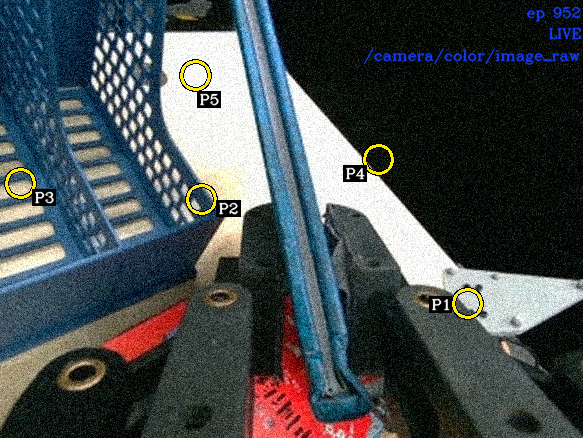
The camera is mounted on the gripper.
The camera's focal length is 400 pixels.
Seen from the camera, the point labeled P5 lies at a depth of 55 cm.
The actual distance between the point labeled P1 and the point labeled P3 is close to 37 cm.
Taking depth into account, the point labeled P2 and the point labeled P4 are 114 cm apart.
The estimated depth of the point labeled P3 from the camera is 34 cm.
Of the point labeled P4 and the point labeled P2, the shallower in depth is the point labeled P2.
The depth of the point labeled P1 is 25 cm.
